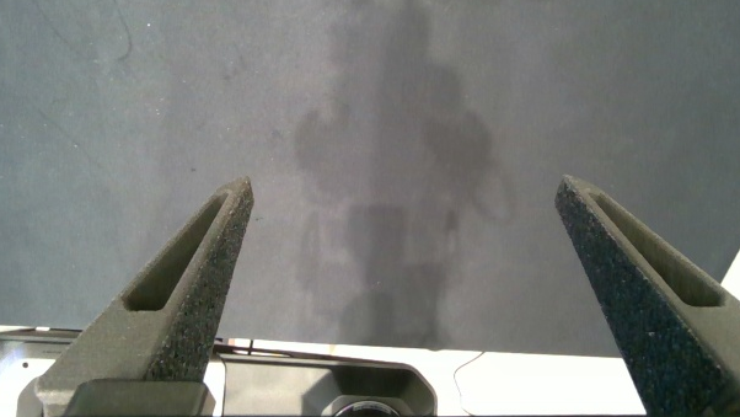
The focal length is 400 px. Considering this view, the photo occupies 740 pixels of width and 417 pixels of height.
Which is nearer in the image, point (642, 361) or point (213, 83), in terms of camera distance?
point (642, 361)

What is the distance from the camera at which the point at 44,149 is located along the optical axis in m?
0.28

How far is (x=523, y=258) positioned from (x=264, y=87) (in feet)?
0.77

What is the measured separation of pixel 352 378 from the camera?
428 millimetres

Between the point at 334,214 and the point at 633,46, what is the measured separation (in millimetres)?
228

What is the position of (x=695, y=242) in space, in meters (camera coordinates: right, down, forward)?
(0.257, 0.027, 0.314)

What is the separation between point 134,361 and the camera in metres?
0.07

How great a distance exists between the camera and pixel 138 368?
0.07 meters

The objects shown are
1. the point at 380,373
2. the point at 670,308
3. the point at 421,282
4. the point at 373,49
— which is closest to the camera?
the point at 670,308

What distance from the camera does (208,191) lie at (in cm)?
29.3

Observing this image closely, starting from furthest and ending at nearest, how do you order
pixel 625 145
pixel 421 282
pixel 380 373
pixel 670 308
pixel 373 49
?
pixel 380 373 > pixel 421 282 > pixel 625 145 > pixel 373 49 > pixel 670 308

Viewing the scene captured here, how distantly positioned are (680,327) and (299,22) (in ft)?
0.79

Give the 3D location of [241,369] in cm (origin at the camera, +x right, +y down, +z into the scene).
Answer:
(-13.8, 17.3, 42.6)

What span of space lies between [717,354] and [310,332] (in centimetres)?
31.8

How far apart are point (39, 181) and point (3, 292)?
12.0cm

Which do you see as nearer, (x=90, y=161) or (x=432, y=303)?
(x=90, y=161)

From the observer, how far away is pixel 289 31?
24.8 centimetres

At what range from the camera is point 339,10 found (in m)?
0.24

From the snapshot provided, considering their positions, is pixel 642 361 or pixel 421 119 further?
pixel 421 119

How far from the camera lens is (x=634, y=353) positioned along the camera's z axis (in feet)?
0.29

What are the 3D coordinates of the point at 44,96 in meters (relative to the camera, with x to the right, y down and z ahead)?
(-0.217, -0.075, 0.263)

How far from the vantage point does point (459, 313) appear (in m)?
0.34

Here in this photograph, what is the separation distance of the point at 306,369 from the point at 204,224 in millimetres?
369
